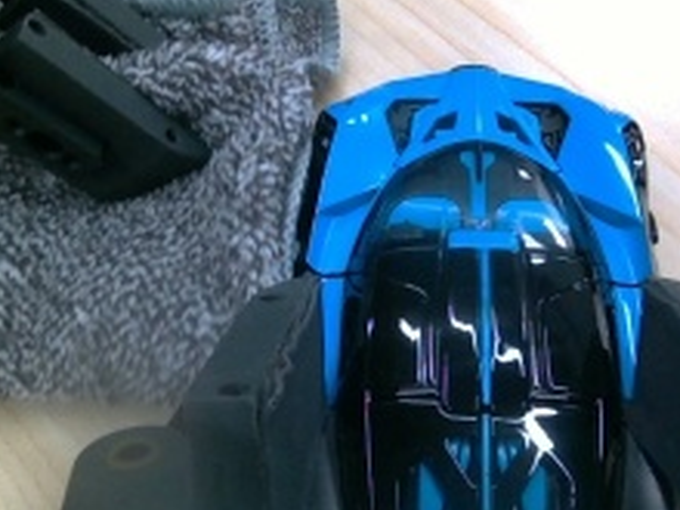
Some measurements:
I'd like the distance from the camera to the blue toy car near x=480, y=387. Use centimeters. 8.0cm
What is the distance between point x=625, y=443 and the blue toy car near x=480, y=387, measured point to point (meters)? 0.020m
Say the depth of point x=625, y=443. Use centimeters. 8.0cm
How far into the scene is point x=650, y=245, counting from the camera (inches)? 4.0in
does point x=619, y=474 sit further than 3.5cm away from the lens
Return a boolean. true
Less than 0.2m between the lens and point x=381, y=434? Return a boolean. true
